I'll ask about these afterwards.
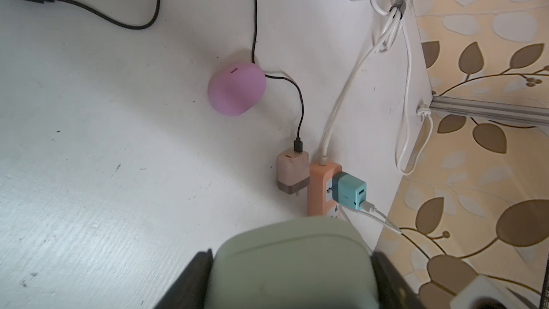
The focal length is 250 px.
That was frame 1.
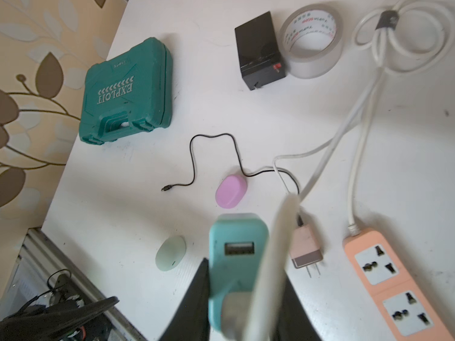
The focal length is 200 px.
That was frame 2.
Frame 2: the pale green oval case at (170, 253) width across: 49 mm
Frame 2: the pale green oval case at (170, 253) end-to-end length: 75 mm
